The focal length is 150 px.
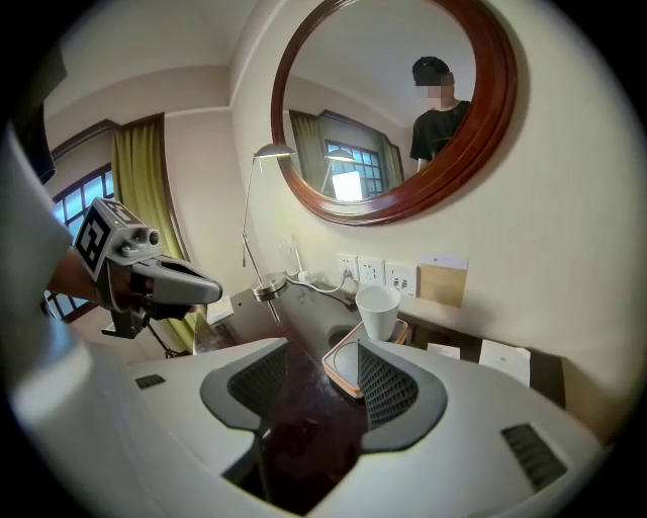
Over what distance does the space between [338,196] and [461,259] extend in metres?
0.35

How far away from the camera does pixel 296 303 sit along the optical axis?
554mm

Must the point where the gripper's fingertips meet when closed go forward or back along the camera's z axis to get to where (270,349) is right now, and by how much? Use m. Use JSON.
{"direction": "back", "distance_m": 0.020}

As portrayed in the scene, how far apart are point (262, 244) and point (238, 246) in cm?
21.3

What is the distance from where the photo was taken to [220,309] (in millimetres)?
567

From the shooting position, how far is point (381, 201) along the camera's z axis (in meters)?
0.32

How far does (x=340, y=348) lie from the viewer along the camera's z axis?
11.24 inches

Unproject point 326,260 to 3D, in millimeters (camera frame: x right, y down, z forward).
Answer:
(3, -5, 609)

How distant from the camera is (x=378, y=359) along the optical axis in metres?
0.08

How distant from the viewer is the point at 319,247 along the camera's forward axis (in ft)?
2.00

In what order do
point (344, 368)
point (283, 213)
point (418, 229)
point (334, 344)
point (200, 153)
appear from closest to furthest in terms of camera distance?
1. point (344, 368)
2. point (418, 229)
3. point (334, 344)
4. point (283, 213)
5. point (200, 153)

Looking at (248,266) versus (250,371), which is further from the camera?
(248,266)

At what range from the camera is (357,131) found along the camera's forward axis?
0.30m

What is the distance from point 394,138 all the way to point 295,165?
0.40 m

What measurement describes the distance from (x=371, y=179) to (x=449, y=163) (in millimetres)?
174

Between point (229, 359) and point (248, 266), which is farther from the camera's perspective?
point (248, 266)

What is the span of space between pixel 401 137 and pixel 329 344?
1.608 ft

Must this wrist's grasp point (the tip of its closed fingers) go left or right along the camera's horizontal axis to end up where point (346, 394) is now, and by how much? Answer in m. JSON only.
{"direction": "right", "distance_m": 0.045}

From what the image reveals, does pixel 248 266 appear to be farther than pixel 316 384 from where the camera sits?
Yes

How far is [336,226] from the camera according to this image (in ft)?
1.63

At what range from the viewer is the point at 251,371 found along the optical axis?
0.06 m

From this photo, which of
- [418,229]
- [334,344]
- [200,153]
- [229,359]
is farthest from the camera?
[200,153]

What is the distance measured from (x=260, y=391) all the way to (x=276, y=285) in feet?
2.09

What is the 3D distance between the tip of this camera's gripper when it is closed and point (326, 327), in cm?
32.7

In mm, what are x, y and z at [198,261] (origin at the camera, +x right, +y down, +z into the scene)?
(-991, -2, 990)

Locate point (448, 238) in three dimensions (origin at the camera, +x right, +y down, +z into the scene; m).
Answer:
(0.246, -0.047, 0.255)

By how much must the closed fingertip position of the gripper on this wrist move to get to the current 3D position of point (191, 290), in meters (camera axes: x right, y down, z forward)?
(-0.133, -0.022, 0.022)
